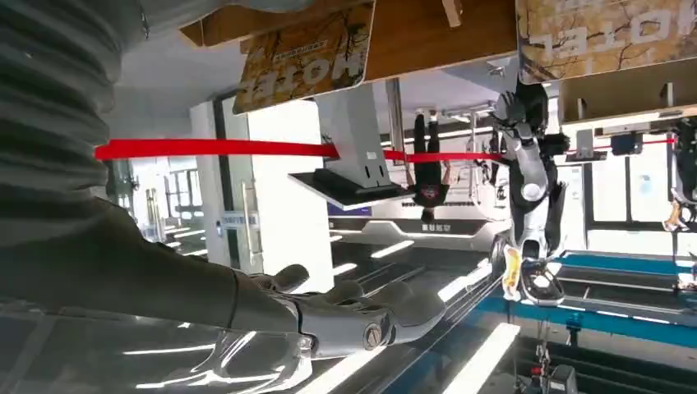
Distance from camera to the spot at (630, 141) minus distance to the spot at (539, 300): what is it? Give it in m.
1.97 m
